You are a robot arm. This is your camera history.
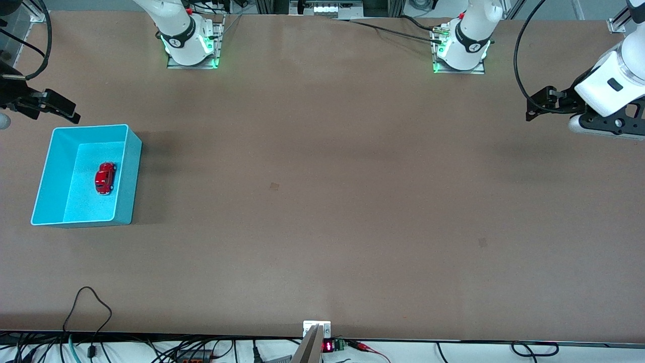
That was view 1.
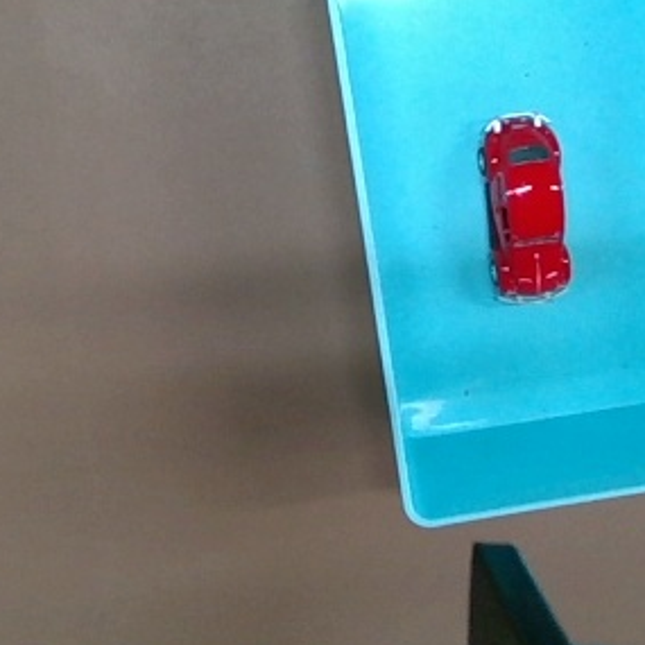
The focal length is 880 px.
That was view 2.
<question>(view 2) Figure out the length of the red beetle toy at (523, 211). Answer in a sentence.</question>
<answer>The maximum extent of the red beetle toy at (523, 211) is roughly 0.110 meters.</answer>
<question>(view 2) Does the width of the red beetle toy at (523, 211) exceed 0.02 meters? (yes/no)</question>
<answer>yes</answer>
